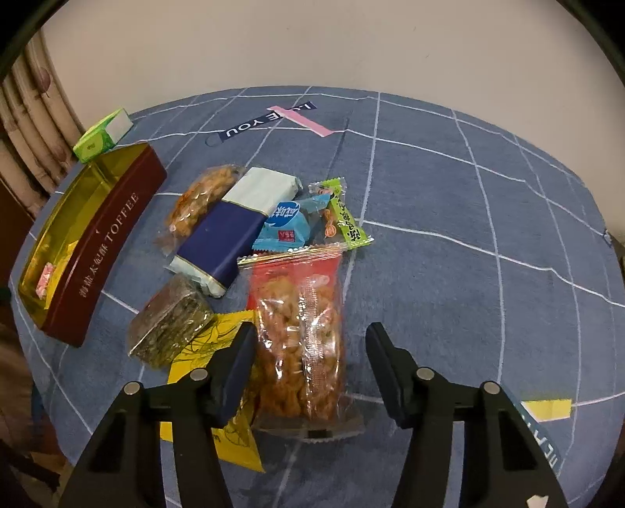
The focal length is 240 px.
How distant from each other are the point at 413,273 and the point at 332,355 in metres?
0.088

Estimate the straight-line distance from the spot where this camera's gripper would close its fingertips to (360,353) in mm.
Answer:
34

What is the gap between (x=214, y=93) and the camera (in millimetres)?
370

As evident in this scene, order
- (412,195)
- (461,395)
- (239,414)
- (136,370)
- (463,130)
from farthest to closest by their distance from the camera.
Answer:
(463,130), (412,195), (136,370), (239,414), (461,395)

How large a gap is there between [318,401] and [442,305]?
104mm

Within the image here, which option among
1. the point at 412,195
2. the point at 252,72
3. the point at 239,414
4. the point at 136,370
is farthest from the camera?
the point at 252,72

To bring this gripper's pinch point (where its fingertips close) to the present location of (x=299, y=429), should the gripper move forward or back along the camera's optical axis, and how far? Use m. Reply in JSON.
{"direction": "back", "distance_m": 0.029}

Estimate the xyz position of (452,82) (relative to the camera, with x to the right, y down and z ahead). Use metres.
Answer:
(0.224, -0.291, 0.249)

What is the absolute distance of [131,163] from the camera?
18.5cm

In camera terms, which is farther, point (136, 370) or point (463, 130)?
point (463, 130)

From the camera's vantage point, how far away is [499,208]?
0.185m

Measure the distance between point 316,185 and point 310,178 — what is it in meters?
0.021

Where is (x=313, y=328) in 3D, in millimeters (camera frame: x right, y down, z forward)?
(1, 30, 115)

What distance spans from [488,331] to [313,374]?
0.128 metres

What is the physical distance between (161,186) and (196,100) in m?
0.287

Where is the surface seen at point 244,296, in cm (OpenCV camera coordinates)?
(-4.6, 2.1, 16.0)

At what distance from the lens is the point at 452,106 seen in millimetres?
285

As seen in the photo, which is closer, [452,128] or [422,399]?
[422,399]

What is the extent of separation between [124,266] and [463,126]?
0.460 metres

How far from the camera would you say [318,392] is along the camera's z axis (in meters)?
0.104

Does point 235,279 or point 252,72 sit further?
point 252,72

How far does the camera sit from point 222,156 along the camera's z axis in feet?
0.802

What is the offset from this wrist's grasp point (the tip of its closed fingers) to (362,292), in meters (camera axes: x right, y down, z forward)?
(0.032, -0.019, 0.027)

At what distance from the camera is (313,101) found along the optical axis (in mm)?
300

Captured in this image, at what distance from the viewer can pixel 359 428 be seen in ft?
0.333

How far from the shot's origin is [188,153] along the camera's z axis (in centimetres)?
26.0

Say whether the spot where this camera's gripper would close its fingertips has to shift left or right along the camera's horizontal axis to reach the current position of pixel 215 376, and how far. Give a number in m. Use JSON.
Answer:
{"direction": "left", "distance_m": 0.035}
